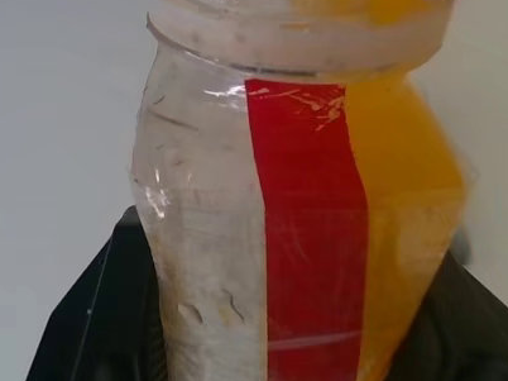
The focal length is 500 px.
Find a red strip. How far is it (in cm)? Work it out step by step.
Location: (315, 201)
Edges: (267, 274), (364, 269)
Apparent span = √((364 - 267)² + (274 - 269)²) = 97 px
Physical span ≈ 1.2 cm
Depth = focal length · physical span / apparent span = 500 · 1.2 / 97 = 6.2 cm
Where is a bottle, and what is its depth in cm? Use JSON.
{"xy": [264, 220], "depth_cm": 6.1}
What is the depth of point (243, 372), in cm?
6.9
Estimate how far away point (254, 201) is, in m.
0.061
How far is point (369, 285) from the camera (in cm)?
6.2
